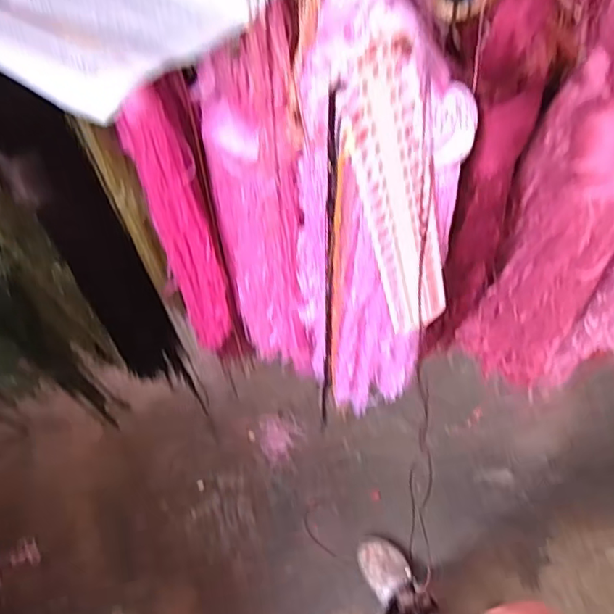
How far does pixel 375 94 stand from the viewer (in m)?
0.388

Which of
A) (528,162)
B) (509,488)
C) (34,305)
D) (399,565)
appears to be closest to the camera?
(528,162)

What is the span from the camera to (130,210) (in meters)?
0.756

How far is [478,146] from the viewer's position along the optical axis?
48.3cm

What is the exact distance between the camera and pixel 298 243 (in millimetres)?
574

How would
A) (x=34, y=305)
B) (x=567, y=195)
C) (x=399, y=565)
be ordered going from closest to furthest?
(x=567, y=195) < (x=34, y=305) < (x=399, y=565)

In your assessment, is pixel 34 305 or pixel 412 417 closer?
pixel 34 305

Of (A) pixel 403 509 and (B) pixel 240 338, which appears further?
(A) pixel 403 509

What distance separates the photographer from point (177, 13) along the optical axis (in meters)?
0.366

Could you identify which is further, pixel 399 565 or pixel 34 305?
pixel 399 565

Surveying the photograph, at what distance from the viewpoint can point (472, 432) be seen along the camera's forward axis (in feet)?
4.170

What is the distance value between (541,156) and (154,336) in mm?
546

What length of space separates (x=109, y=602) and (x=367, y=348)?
0.895 m

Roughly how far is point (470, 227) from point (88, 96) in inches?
14.57

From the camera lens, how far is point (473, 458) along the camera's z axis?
1251 mm

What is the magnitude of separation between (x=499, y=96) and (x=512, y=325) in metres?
0.293

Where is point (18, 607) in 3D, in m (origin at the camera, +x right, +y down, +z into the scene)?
(-0.609, 0.636, 1.116)

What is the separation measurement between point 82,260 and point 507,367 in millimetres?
525

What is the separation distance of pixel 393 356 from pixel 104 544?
2.848 ft

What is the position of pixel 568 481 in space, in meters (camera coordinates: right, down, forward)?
(0.596, 0.402, 1.267)

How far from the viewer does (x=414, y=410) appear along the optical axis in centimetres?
130.2

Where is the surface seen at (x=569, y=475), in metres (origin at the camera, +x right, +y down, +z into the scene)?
(0.599, 0.388, 1.272)

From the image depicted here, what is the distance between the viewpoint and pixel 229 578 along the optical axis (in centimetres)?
114.0
